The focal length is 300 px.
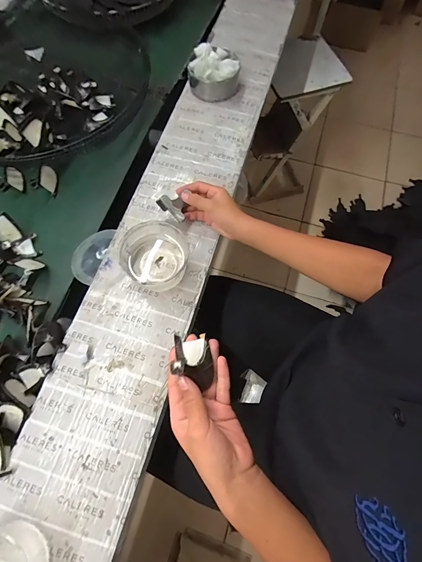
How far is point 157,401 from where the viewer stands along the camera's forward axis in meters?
0.482

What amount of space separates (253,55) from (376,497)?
3.094 ft

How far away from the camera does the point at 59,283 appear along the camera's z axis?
57.0cm

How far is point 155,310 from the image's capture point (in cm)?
53.3

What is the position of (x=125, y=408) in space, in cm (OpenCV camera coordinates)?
(-13.5, 20.2, 47.6)

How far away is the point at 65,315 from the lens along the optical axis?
568 mm

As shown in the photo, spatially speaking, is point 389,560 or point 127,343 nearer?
point 389,560

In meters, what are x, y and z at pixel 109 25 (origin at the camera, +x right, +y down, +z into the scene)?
(-0.278, -0.701, 0.825)

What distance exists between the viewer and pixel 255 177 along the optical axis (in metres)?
1.614

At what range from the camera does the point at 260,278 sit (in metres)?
1.513

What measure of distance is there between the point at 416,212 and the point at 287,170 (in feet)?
2.271

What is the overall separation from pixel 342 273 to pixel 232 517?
13.50 inches

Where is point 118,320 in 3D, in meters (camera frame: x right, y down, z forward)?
(-0.162, 0.070, 0.527)

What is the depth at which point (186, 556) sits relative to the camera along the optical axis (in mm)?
1048

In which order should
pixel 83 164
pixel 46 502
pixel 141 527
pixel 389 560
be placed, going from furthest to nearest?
pixel 141 527 > pixel 83 164 > pixel 46 502 > pixel 389 560

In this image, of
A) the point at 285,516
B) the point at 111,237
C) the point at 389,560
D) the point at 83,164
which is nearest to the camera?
the point at 389,560

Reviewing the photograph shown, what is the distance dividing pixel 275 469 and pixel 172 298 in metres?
0.303

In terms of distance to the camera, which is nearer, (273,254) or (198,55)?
(273,254)

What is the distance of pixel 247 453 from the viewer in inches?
13.31

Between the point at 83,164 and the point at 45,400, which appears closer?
the point at 45,400

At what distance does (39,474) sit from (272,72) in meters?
0.982

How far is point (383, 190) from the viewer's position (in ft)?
5.370

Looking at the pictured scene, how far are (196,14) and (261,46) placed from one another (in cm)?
31.0
